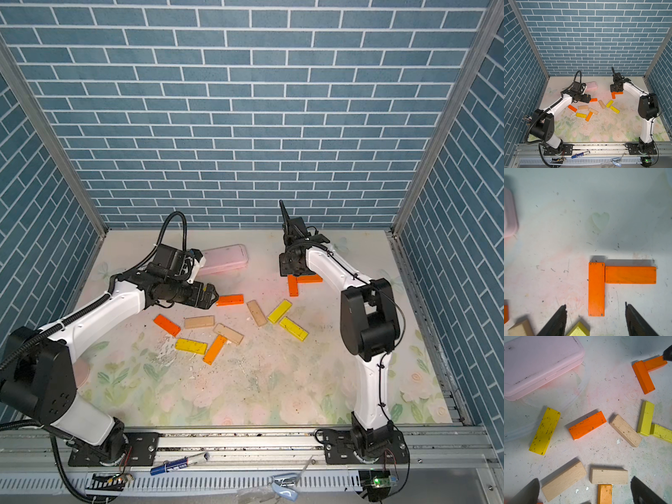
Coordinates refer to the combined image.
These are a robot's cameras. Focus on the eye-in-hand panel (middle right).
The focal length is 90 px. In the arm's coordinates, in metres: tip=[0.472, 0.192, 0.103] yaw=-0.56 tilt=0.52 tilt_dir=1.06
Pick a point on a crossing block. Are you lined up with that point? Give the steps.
Crossing block: at (630, 275)
Going straight down, the gripper lands at: (595, 288)
Gap right in the image ≈ 0.061 m
Gap up in the image ≈ 0.023 m
Image right, in the arm's axes = (cos(yaw), sin(yaw)) = (cos(-0.56), sin(-0.56)) = (0.847, -0.531)
Image up, in the arm's axes = (-sin(yaw), cos(yaw)) = (0.531, 0.847)
Move = gap right × image right + gap up × image up = 0.061 × (0.847, -0.531) + 0.023 × (0.531, 0.847) = (0.064, -0.013) m
Goal = tip + move = (0.472, 0.192) + (0.064, -0.013) = (0.536, 0.179) m
Length of the move = √(0.064² + (-0.013)²) = 0.065 m
Lined up (within 0.02 m)? 0.065 ≥ 0.02, so no
